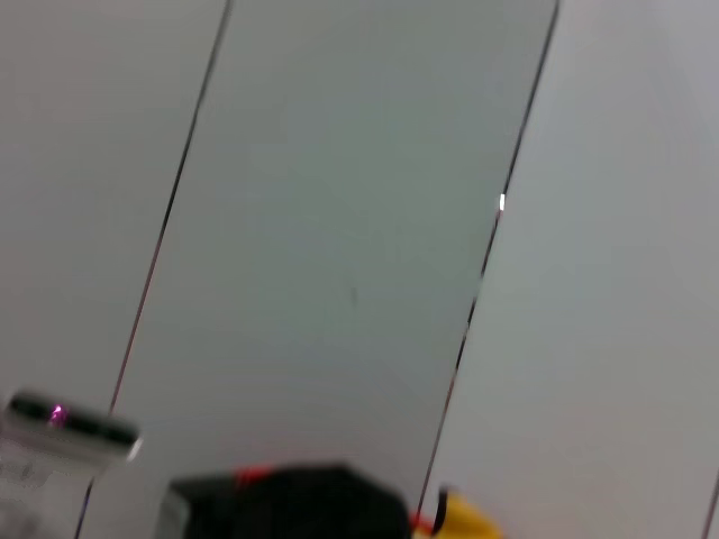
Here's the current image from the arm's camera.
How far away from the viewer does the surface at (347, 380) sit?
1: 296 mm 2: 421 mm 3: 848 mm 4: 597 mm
3
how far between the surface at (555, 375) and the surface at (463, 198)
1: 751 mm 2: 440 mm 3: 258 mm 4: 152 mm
3
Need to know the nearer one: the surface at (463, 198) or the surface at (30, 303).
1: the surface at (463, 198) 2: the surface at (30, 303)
2
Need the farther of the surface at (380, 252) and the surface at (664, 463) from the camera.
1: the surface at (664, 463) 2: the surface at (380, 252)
2
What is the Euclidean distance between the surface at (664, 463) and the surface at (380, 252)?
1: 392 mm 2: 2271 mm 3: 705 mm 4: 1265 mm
1
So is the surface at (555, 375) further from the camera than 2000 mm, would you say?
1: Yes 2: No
2
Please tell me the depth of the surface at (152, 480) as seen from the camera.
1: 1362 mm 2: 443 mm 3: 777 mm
3
